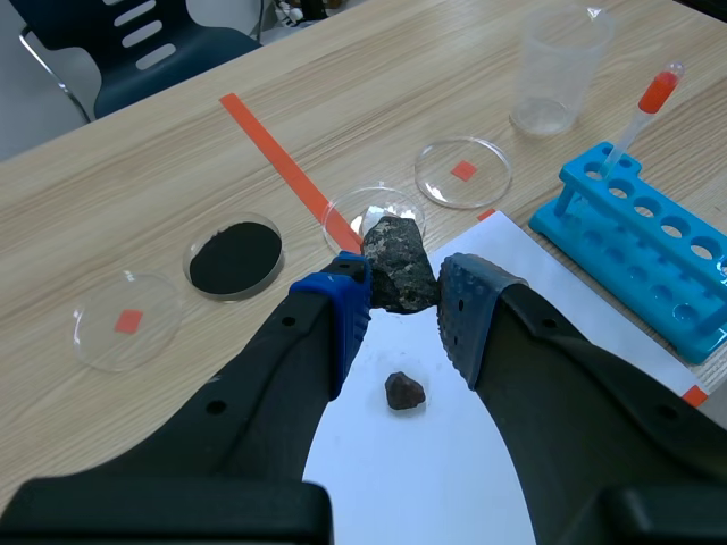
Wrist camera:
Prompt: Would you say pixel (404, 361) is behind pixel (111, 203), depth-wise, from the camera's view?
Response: No

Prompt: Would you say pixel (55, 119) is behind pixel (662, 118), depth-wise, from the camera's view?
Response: Yes

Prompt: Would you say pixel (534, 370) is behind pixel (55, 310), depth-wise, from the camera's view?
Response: No

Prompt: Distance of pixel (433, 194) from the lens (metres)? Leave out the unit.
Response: 0.417

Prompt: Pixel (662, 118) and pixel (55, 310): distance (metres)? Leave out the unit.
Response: 0.603

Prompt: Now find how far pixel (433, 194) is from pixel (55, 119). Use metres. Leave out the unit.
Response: 1.204

